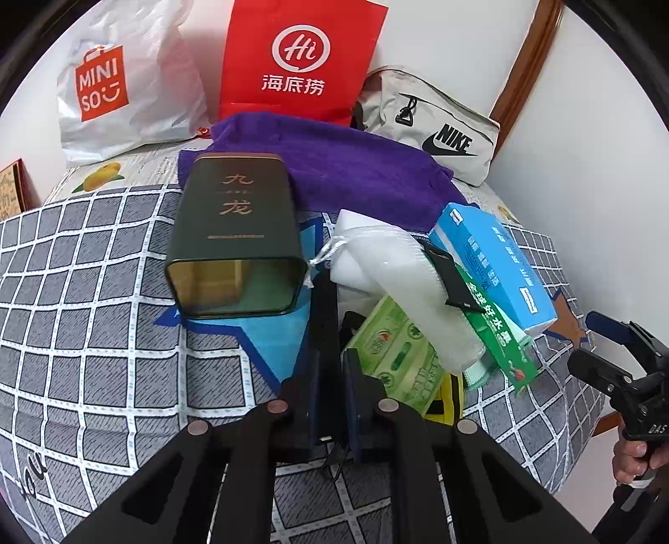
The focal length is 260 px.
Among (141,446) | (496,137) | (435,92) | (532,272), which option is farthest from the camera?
(496,137)

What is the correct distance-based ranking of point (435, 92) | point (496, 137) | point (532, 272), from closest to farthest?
point (532, 272), point (435, 92), point (496, 137)

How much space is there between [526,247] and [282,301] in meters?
0.444

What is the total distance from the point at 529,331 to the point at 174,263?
10.36 inches

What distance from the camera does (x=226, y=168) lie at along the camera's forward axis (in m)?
0.164

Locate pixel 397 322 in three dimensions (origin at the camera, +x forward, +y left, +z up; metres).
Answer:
(0.138, -0.037, -0.017)

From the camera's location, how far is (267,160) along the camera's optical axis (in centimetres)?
18.4

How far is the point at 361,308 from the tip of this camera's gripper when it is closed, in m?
0.049

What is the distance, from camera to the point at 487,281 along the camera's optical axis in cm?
20.6

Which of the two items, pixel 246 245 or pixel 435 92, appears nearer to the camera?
pixel 246 245

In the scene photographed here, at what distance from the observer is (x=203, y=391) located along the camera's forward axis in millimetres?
132

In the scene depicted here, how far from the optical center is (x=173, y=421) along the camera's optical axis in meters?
0.112

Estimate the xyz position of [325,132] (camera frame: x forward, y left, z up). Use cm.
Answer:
(35.9, 0.8, 25.5)

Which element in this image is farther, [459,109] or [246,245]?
[459,109]

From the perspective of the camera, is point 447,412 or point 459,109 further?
point 459,109

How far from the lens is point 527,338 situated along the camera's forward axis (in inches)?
6.27

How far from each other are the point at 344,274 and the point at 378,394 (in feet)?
0.289

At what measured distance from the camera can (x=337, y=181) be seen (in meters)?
0.230

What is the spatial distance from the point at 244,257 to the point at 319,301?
5.4 centimetres

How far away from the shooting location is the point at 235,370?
146 millimetres

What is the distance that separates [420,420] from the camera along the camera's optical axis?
0.226 ft

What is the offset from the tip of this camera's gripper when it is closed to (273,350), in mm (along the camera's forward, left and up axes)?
(32, 37, -5)

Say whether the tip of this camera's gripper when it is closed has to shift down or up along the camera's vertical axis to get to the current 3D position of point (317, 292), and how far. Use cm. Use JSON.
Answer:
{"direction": "up", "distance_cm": 3.4}

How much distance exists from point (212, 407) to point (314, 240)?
16.2 cm

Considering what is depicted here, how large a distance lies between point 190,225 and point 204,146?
25.8 cm

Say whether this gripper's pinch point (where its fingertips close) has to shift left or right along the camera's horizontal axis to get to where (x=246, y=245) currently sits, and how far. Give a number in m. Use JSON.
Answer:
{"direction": "left", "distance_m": 0.044}

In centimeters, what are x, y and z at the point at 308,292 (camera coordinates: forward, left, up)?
(19.6, 1.6, -0.1)
